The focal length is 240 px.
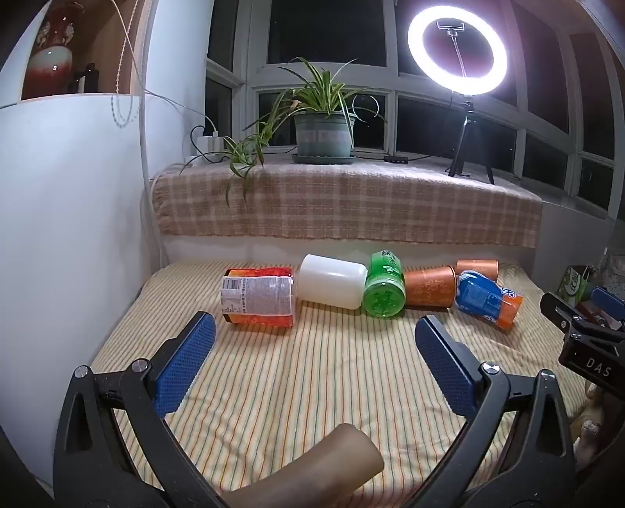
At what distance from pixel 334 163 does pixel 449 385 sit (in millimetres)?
471

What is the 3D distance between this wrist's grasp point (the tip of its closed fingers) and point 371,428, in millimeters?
169

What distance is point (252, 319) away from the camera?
0.991 ft

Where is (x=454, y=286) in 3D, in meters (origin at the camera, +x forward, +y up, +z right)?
(0.322, -0.061, 0.218)

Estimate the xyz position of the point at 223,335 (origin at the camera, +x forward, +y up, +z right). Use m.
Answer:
(0.307, -0.124, -0.127)

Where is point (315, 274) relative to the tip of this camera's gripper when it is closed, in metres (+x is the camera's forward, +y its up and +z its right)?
(0.220, -0.004, 0.003)

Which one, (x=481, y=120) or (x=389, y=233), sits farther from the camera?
(x=481, y=120)

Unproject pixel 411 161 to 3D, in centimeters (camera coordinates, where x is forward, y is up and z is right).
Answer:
(67.7, 26.8, 31.0)

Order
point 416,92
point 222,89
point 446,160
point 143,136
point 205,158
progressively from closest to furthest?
point 143,136 → point 205,158 → point 222,89 → point 416,92 → point 446,160

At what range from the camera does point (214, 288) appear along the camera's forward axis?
40.9 centimetres

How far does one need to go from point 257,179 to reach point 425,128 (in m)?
1.034

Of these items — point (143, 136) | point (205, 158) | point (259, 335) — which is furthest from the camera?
point (205, 158)

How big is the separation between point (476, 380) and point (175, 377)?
10.3 cm

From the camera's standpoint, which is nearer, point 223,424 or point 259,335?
point 223,424

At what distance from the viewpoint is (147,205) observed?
445mm

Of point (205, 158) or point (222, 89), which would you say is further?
point (222, 89)

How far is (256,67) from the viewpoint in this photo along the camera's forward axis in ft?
2.954

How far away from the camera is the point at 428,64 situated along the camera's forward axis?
38.4 centimetres

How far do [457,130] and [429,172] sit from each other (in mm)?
884

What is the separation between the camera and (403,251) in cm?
46.9

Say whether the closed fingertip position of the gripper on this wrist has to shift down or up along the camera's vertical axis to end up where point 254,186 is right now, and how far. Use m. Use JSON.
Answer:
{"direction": "up", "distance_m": 0.148}

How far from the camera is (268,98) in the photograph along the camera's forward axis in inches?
39.51

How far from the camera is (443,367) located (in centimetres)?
7.4

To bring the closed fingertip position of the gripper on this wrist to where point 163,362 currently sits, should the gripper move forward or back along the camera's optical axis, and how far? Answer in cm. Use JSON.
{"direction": "back", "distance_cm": 6.6}

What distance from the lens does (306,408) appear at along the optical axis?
8.38 inches

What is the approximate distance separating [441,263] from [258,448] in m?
0.484

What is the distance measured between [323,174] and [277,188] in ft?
0.285
